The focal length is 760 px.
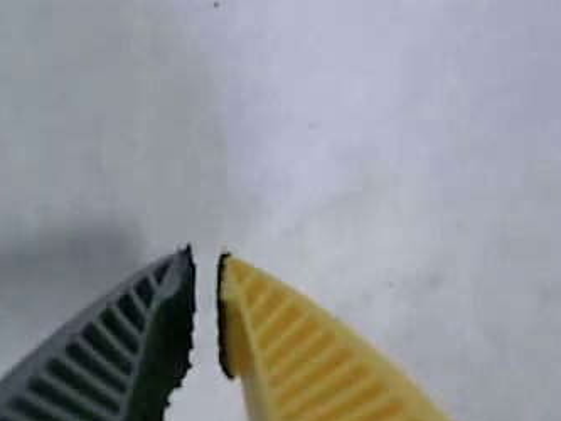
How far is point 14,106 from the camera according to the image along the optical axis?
13.8 centimetres

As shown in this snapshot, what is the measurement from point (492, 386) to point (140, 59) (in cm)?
9.5

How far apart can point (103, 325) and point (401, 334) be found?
64 mm

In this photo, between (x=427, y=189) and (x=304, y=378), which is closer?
(x=304, y=378)

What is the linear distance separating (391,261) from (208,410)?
46 mm

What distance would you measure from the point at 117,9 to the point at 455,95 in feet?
0.23

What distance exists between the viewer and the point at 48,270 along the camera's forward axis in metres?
0.14

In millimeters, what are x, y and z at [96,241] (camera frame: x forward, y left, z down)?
(139, 34, 6)

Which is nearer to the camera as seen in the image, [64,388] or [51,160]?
[64,388]

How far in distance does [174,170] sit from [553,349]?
8.5 centimetres

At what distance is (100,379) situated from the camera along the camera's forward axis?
10.3cm

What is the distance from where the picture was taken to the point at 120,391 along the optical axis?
0.336 feet

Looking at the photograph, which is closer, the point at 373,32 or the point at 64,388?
the point at 64,388

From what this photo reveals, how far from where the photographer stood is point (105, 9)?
0.466 feet

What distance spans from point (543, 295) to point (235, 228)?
0.07 m

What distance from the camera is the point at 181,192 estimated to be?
144 millimetres

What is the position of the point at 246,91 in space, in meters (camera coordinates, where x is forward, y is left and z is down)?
(0.148, 0.007, -0.023)

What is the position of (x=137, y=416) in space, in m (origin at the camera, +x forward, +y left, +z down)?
(0.099, 0.018, 0.026)

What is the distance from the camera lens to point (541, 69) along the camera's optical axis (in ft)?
0.54

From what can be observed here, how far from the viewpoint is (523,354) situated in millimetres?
158

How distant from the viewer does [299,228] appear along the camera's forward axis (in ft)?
0.49
